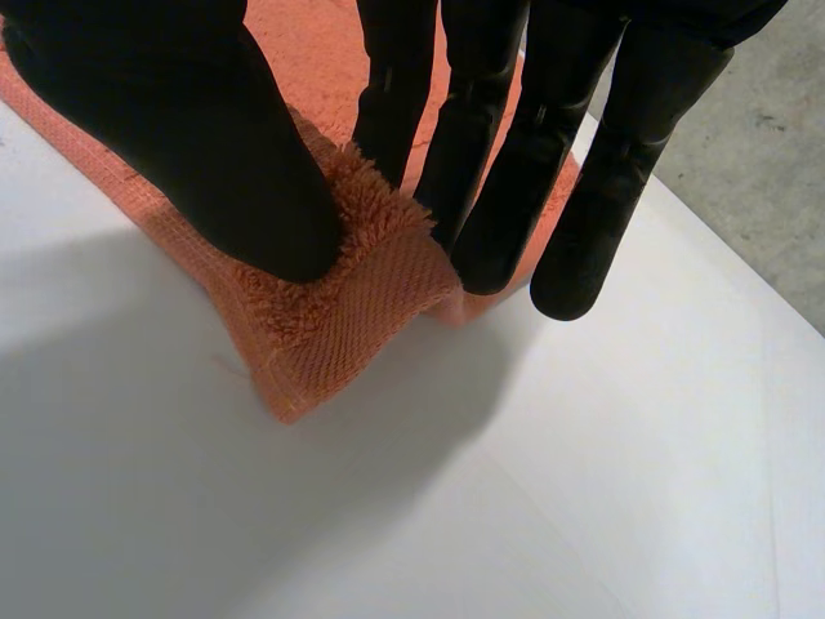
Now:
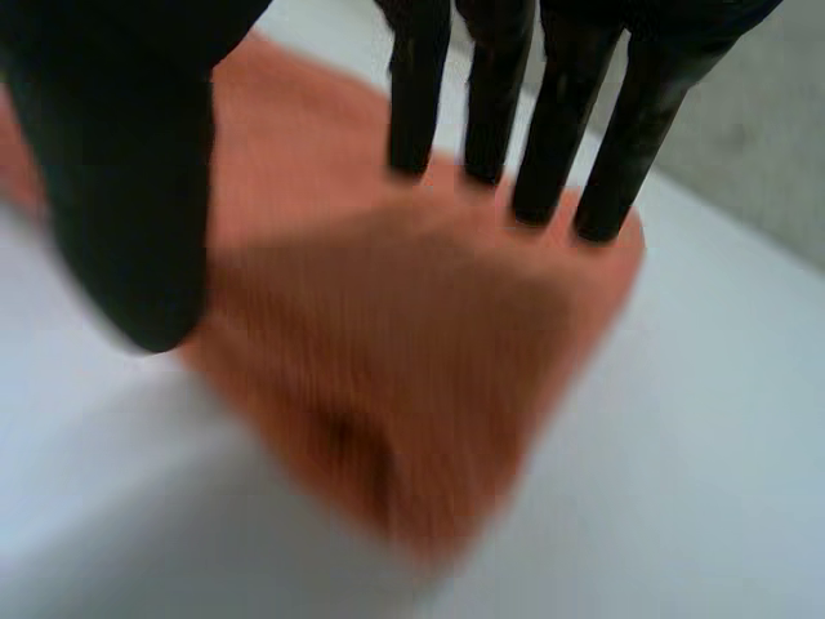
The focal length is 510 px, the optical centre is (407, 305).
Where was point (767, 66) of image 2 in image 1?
out of view
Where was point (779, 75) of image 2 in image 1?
out of view
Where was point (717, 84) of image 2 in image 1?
out of view
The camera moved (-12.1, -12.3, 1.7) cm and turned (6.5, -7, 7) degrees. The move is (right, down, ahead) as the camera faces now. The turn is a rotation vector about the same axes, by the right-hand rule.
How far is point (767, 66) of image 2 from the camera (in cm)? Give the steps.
Same point in image 1: out of view, so can't triangulate
Estimated depth ≈ 51.7 cm
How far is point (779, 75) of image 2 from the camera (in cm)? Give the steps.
Same point in image 1: out of view, so can't triangulate
Estimated depth ≈ 51.4 cm
